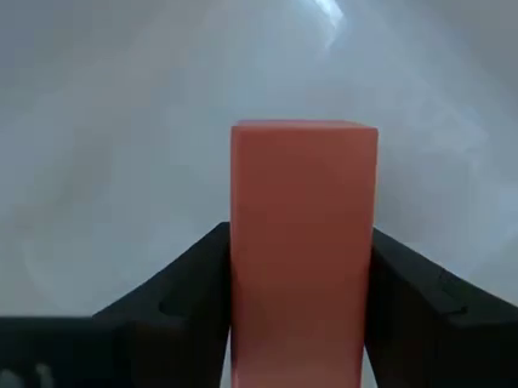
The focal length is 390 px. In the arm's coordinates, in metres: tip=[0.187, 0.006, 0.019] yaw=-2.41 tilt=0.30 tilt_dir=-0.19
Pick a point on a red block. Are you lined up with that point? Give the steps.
Red block: pixel (302, 218)
Spot straight below the gripper: (291, 239)
Offset right in the picture ≈ 0.004 m
Offset up in the picture ≈ 0.012 m
Picture right, in the arm's axes = (cos(yaw), sin(yaw)) = (cos(-2.41), sin(-2.41)) = (-0.744, -0.668)
Picture up, in the arm's axes = (-sin(yaw), cos(yaw)) = (0.668, -0.744)
Move = offset right × picture right + offset up × picture up = 0.004 × (-0.744, -0.668) + 0.012 × (0.668, -0.744) = (0.005, -0.012) m
Target = tip + move = (0.187, 0.006) + (0.005, -0.012) = (0.192, -0.006) m
Distance to move = √(0.005² + (-0.012)²) = 0.013 m
Lined up (within 0.02 m)? 0.013 < 0.02, so yes
